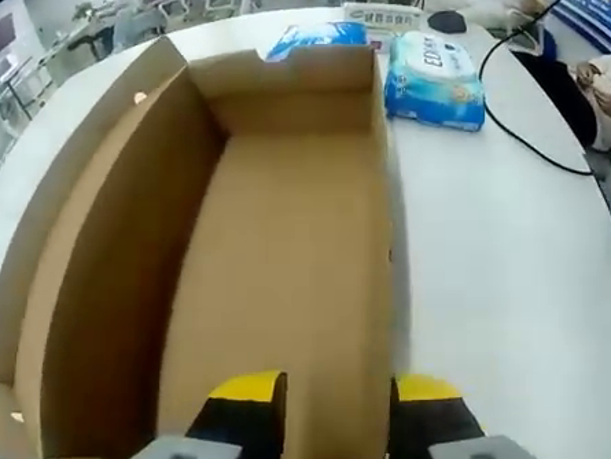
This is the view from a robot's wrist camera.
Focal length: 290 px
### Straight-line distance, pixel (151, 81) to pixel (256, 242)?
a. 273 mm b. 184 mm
b

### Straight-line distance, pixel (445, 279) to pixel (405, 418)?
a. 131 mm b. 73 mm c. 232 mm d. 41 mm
a

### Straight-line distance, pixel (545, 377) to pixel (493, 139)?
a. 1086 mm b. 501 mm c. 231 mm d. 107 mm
c

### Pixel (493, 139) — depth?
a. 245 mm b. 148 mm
a

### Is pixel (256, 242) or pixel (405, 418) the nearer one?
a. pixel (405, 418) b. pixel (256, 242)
a

